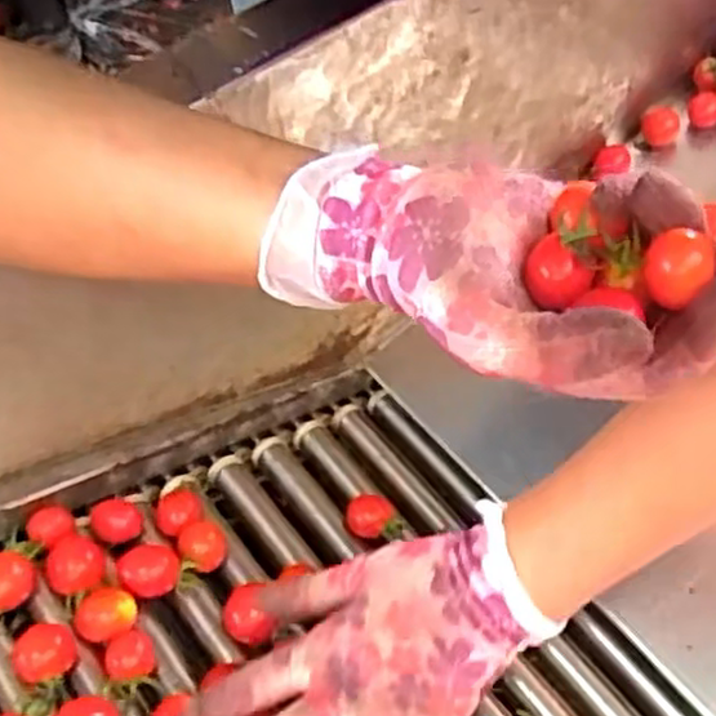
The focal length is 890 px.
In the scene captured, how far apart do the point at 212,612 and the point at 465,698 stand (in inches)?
6.05

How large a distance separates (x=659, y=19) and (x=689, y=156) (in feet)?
0.395

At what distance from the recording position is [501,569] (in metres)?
0.401

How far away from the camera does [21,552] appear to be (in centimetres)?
49.0

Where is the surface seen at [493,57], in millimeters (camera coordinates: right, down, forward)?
(79, -171, 504)

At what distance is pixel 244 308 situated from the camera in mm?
487

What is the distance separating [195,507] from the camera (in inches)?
20.88

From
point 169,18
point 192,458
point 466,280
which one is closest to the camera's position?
point 466,280

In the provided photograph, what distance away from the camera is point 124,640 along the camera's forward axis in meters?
0.461

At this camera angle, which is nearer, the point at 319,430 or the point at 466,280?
the point at 466,280

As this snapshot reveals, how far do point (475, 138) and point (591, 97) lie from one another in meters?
0.100

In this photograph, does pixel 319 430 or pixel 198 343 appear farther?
pixel 319 430

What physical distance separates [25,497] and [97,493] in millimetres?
50

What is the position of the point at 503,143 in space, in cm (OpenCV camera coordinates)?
(9.6, -13.7, 56.6)

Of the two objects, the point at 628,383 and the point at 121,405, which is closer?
the point at 628,383

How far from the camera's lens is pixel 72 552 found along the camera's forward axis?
0.489 metres

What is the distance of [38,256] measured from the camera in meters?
0.345

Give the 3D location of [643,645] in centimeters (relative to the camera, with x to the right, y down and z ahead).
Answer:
(16.3, 16.3, 48.1)

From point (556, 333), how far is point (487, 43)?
0.282 meters

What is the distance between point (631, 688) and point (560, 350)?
0.319 metres

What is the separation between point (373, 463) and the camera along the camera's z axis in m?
0.598

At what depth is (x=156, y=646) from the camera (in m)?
0.471

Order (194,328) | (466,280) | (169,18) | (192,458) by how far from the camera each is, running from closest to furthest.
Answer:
1. (466,280)
2. (194,328)
3. (192,458)
4. (169,18)
